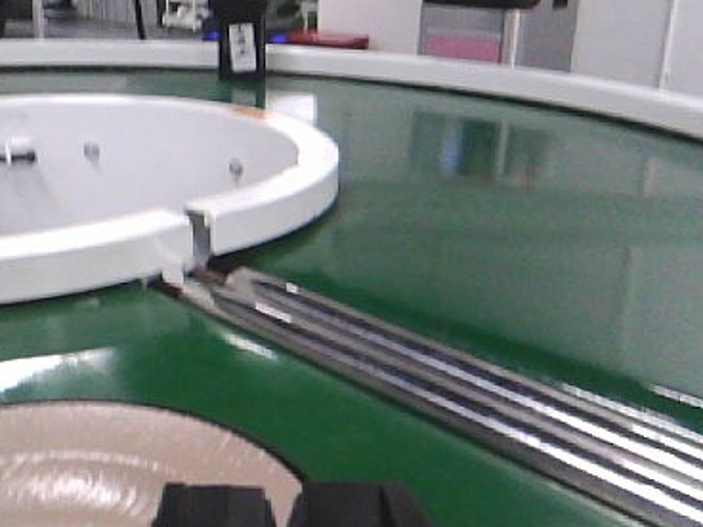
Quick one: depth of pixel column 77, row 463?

38.0 centimeters.

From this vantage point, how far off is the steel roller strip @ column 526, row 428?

49.9 centimeters.

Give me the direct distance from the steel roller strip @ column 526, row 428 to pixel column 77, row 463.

23.6 centimeters.

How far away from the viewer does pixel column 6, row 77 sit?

145.9 centimeters.

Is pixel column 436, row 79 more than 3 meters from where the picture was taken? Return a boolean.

False

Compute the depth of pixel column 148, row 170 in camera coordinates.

112.0 centimeters.

